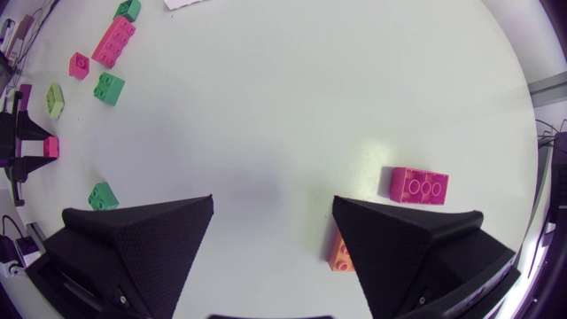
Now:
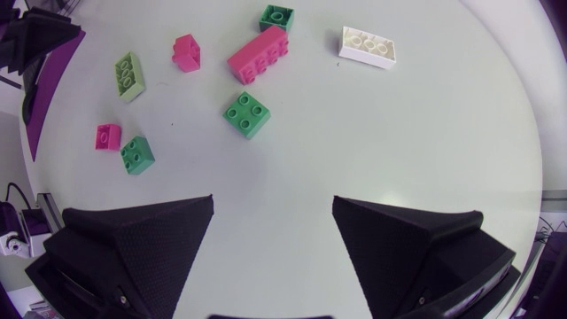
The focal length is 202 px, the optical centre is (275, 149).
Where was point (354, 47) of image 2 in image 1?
out of view
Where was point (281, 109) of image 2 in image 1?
[131, 72]
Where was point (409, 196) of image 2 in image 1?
[270, 98]
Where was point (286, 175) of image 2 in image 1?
[138, 120]
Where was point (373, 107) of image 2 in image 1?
[205, 32]
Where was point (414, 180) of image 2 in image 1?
[271, 79]
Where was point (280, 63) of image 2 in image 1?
[131, 39]
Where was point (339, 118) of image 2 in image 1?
[173, 55]
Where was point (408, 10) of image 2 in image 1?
out of view
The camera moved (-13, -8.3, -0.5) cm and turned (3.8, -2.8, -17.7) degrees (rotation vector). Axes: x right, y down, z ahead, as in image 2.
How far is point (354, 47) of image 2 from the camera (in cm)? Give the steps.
Match in image 1: out of view, so can't triangulate
Estimated depth ≈ 18.3 cm
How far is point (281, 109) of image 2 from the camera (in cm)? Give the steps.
Match in image 1: (131, 72)
Lens distortion: too large to triangulate
Estimated depth ≈ 19.7 cm
